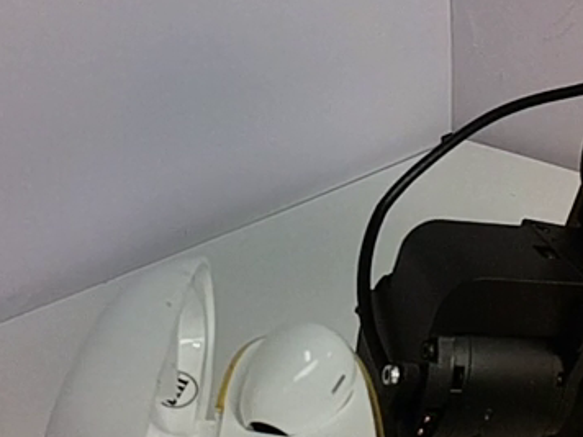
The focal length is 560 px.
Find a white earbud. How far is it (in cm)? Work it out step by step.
Location: (300, 378)
Edges: (247, 366), (351, 395)
Size in pixels = √((351 - 247)² + (395 - 366)²) = 108 px
Physical size ≈ 1.6 cm
Depth = focal length × physical size / size in pixels = 560 × 1.6 / 108 = 8.3 cm
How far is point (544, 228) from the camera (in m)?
0.176
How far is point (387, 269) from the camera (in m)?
0.581
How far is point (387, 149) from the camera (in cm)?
88.8
